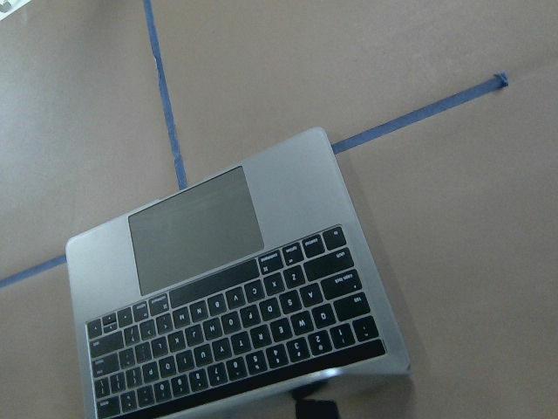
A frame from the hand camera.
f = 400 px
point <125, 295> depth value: 39.6 centimetres
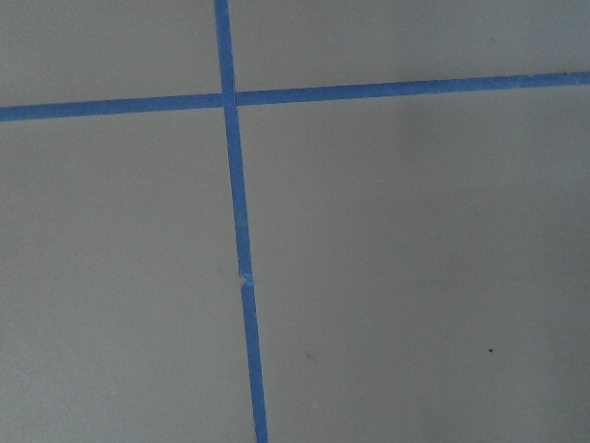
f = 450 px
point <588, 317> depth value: 37.3 centimetres
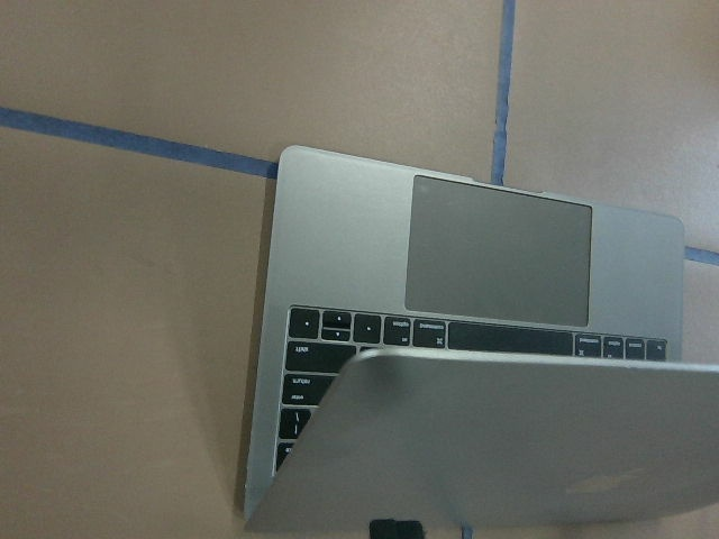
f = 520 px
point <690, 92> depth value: 41.7 centimetres
